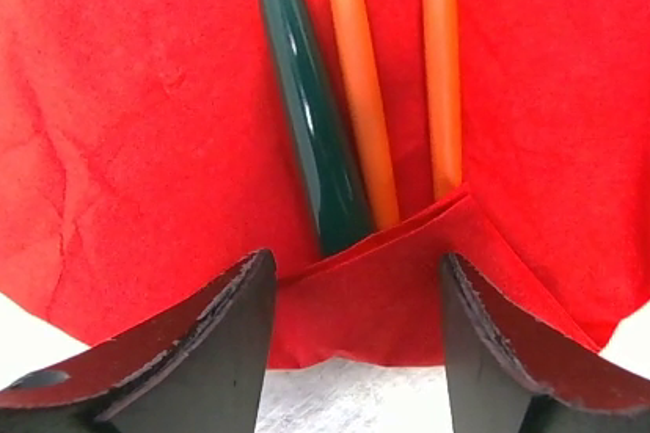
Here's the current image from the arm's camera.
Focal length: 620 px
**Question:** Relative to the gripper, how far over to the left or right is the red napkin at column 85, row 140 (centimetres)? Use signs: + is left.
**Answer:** +6.5

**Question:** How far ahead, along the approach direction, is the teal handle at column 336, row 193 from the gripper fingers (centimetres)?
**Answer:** 1.3

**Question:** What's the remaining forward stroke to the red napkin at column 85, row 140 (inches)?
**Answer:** 0.8

